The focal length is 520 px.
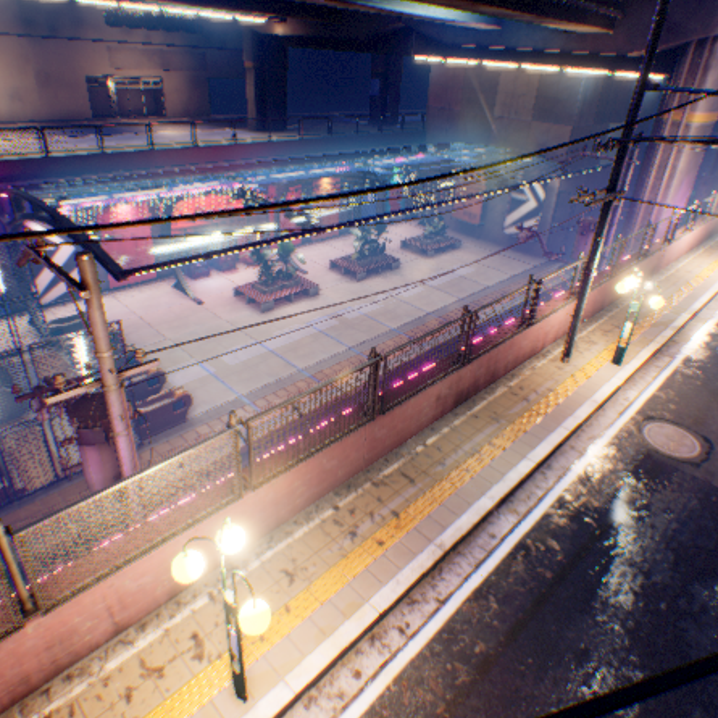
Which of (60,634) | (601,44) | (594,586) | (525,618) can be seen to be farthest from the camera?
(601,44)

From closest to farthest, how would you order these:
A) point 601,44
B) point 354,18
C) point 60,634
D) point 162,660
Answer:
point 60,634 < point 162,660 < point 601,44 < point 354,18

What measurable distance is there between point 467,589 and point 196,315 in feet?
73.2

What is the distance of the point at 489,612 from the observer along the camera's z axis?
23.5ft

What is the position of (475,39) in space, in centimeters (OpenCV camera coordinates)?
(584, -1605, 2482)

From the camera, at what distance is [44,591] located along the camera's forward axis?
17.9 feet

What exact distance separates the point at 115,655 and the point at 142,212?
84.0 feet

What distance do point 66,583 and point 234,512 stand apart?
196 centimetres

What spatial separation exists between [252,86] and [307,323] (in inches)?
944

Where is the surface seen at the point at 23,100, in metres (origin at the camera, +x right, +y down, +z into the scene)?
(-25.17, -19.49, 38.73)

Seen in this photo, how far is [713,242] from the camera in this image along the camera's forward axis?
22.1 meters

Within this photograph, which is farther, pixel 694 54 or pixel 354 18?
pixel 354 18

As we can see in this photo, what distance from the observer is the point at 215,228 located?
102 feet

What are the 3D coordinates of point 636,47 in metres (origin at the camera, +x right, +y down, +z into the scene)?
(11.42, -12.81, 20.11)

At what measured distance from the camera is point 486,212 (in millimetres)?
39222

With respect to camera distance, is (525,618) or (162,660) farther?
(525,618)

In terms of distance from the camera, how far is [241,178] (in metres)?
23.2

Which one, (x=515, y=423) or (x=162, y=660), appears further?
(x=515, y=423)

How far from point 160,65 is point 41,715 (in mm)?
50450

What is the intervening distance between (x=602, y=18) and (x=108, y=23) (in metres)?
39.0

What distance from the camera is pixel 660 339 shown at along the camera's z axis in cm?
1385

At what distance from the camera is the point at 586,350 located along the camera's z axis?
13095 mm

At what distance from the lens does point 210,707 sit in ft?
19.3
